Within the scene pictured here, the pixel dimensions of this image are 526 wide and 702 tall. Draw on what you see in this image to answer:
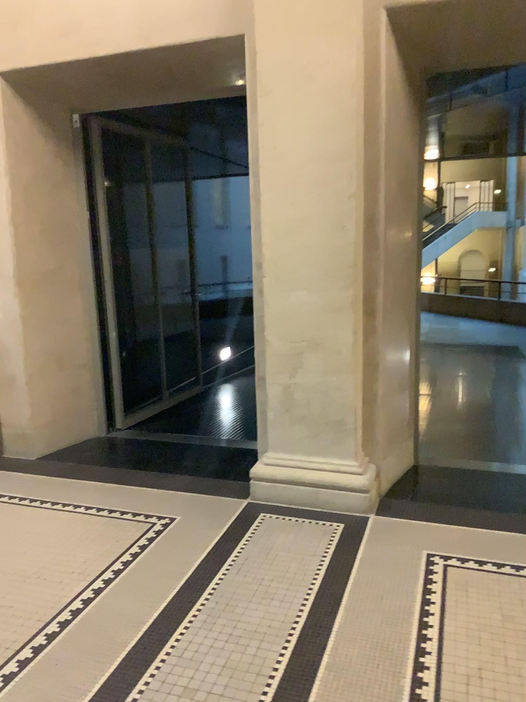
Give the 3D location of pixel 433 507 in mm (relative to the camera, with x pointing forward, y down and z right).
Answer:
(3305, 929, 969)

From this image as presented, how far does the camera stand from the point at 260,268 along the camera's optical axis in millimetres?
3359

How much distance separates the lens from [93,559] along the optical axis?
285 cm

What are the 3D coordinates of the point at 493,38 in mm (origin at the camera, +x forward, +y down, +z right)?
(3258, -1702, 1292)

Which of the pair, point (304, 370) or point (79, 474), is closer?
point (304, 370)

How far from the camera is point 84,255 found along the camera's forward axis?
456cm

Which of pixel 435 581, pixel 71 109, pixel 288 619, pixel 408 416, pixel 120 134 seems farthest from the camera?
pixel 120 134

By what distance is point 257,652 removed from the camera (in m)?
2.18

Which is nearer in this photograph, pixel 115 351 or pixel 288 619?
pixel 288 619

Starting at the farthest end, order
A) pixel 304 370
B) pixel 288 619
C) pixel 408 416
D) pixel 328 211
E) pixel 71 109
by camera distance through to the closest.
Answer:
1. pixel 71 109
2. pixel 408 416
3. pixel 304 370
4. pixel 328 211
5. pixel 288 619

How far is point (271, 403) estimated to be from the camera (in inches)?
136

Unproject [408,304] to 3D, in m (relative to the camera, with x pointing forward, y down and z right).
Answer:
(3.55, -0.24, 0.89)

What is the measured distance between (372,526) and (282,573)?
0.64m

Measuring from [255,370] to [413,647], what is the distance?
1.77m

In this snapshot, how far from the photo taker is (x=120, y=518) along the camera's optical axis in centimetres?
330

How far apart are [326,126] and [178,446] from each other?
8.30ft

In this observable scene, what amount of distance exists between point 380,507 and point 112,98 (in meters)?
3.27

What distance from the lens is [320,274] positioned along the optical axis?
3.23 metres

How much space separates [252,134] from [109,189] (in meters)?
1.72

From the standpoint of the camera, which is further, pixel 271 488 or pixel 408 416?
pixel 408 416

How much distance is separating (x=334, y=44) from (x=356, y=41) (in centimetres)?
11

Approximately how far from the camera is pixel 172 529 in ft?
10.3

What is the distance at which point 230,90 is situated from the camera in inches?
155
